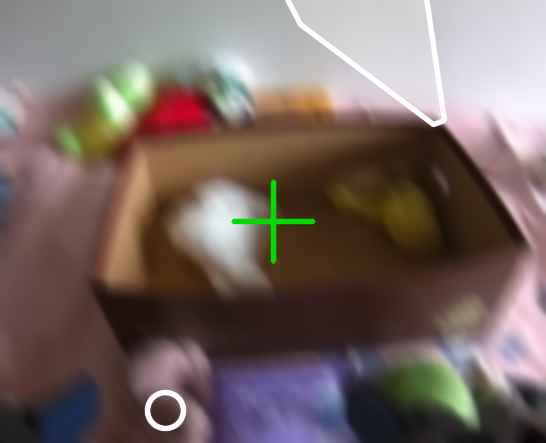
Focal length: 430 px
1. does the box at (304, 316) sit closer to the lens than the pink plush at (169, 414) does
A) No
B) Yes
A)
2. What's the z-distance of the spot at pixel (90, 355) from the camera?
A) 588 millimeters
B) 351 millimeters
B)
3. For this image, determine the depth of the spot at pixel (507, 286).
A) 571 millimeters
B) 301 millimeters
B)
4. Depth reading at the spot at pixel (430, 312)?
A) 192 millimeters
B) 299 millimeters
B)
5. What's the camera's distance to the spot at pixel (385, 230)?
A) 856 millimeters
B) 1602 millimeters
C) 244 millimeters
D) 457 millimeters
D)
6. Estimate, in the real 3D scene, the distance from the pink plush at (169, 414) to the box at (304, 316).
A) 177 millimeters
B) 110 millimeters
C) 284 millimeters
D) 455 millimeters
B)
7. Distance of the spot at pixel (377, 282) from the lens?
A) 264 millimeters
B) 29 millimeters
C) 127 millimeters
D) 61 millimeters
A)
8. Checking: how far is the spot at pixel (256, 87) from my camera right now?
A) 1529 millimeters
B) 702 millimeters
B)
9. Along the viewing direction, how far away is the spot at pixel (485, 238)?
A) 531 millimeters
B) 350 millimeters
B)
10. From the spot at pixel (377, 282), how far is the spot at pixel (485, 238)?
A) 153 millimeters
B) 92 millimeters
A)
